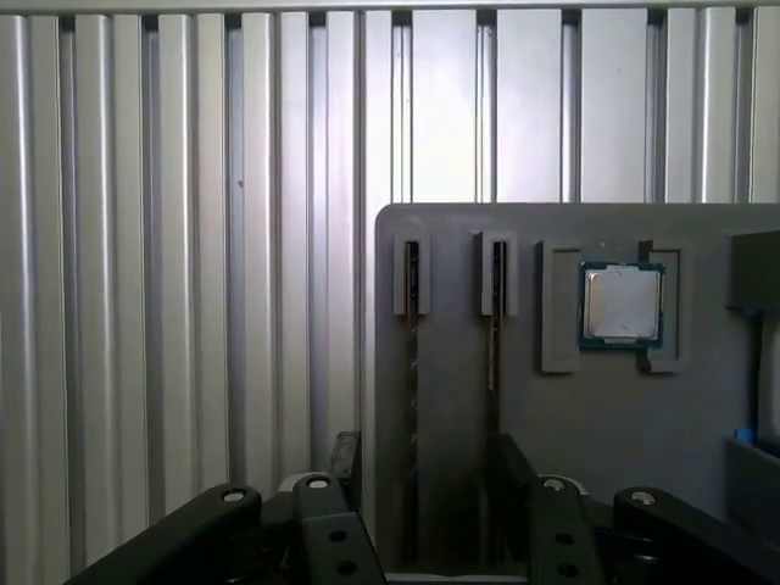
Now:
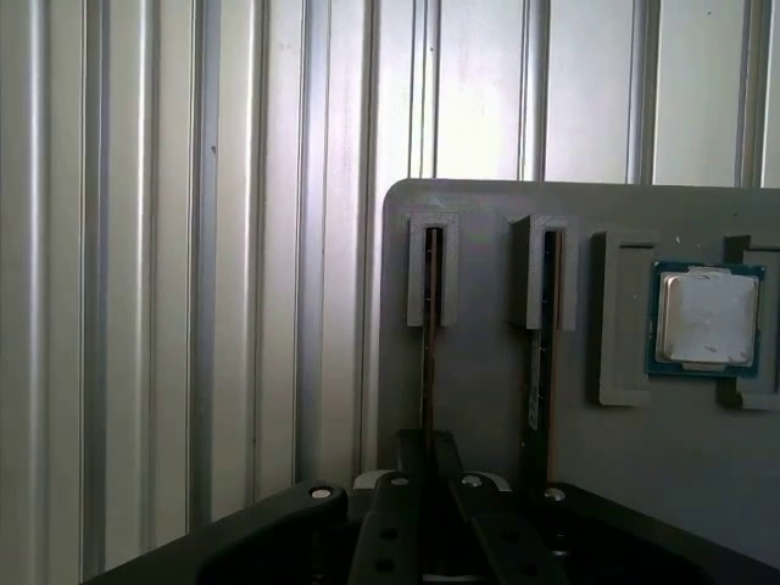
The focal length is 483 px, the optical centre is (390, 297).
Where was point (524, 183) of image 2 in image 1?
[480, 204]
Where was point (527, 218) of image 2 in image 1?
[480, 233]
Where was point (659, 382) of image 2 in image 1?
[590, 353]
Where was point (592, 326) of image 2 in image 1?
[536, 312]
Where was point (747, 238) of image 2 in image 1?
[651, 242]
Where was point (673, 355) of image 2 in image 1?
[596, 332]
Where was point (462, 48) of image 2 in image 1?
[430, 99]
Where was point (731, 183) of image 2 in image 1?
[641, 198]
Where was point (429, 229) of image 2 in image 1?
[407, 243]
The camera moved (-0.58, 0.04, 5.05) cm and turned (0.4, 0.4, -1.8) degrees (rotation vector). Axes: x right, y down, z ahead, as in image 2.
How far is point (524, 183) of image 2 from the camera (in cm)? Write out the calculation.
In image 1: (480, 204)
Lens distortion: small
Without the rotation = (480, 204) rotated by (-0.4, -0.4, 1.8) degrees = (479, 210)
Disparity in x = 479 - 524 = -45 px
Pixels from centre = 479 - 390 = 89 px
Depth = (focal length · move right - pixels from centre · move ahead) / disparity = (483 · (-0.58) - 89 · 5.05) / (-45) = (-280.14 - 449.45) / (-45) = -729.59 / (-45) = 16.2 cm
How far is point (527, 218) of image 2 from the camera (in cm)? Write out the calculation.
In image 1: (480, 233)
Lens distortion: small
Without the rotation = (480, 233) rotated by (-0.4, -0.4, 1.8) degrees = (478, 239)
Disparity in x = 478 - 527 = -49 px
Pixels from centre = 478 - 390 = 88 px
Depth = (focal length · move right - pixels from centre · move ahead) / disparity = (483 · (-0.58) - 88 · 5.05) / (-49) = (-280.14 - 444.4) / (-49) = -724.54 / (-49) = 14.8 cm
